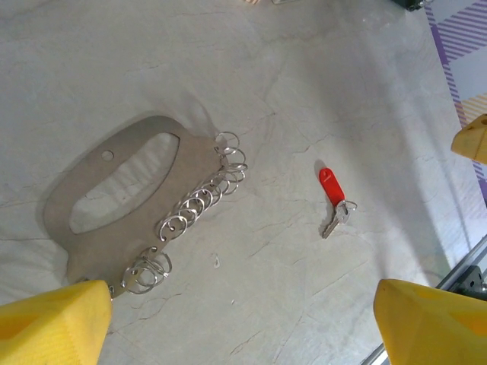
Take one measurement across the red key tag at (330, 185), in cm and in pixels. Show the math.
Real size ≈ 4.2 cm
Edges: (322, 169), (339, 202)
Size in the image = √((339 − 322)² + (202 − 169)²) = 37 px
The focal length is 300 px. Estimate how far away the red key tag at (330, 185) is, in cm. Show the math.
Distance = focal length × real size / size in the image = 300 × 4.2 / 37 = 34.1 cm
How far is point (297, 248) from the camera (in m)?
0.293
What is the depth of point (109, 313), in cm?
9.2
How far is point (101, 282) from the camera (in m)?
0.088
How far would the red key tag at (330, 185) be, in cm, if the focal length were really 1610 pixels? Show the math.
Distance = focal length × real size / size in the image = 1610 × 4.2 / 37 = 182.8 cm
